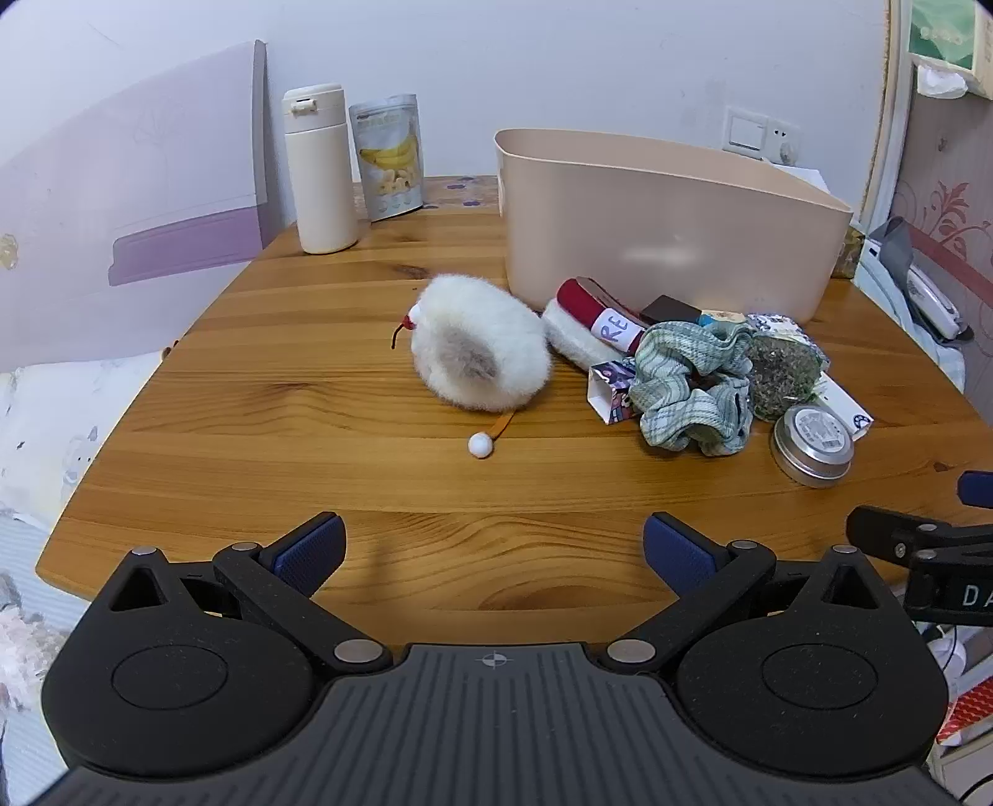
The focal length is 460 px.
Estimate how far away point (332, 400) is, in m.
0.27
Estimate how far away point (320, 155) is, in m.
0.38
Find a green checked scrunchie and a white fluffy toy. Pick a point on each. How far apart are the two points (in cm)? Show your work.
Green checked scrunchie: pixel (692, 384), depth ≈ 22.4 cm
White fluffy toy: pixel (478, 344), depth ≈ 23.3 cm
Difference in the image plane ≈ 11.2 cm
Depth difference = 23.3 - 22.4 = 0.9 cm
Distance = sqrt(difference in the image plane^2 + depth difference^2) = sqrt(11.2^2 + 0.9^2) = 11.2 cm
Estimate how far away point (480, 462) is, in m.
0.23
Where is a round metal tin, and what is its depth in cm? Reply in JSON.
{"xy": [813, 443], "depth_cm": 21.1}
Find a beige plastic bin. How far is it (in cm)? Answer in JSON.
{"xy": [670, 229], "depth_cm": 27.5}
